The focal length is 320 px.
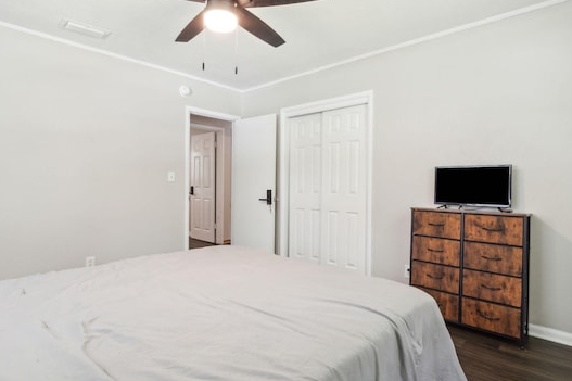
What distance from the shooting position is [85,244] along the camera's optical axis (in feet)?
10.1

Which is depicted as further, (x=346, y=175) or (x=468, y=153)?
(x=346, y=175)

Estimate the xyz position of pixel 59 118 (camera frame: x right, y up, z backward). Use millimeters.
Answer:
(-2113, 670, -2900)

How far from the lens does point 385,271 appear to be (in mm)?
3166

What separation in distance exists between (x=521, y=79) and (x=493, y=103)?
241 mm

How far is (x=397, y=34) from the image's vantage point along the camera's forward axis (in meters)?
2.80

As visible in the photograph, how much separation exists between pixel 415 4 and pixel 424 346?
7.54 feet

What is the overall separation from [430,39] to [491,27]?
468 mm

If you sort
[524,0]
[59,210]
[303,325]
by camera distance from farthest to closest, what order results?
1. [59,210]
2. [524,0]
3. [303,325]

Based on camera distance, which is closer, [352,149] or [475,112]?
[475,112]

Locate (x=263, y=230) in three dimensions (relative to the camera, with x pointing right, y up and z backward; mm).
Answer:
(-300, -519, -4135)

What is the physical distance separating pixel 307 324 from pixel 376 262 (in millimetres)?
2261

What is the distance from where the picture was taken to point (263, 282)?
162cm

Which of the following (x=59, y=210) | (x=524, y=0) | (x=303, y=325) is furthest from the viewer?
(x=59, y=210)

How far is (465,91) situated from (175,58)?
2.86m

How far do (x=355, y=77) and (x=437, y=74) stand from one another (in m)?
0.84

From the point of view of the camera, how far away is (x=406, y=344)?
1.21 m

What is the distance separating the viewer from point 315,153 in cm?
381

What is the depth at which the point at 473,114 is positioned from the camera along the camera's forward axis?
266 cm

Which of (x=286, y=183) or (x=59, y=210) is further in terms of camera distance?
(x=286, y=183)

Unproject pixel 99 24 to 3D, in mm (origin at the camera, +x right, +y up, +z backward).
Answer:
(-1585, 1411, -2624)

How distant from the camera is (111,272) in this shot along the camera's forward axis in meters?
1.76

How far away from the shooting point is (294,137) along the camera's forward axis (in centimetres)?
403
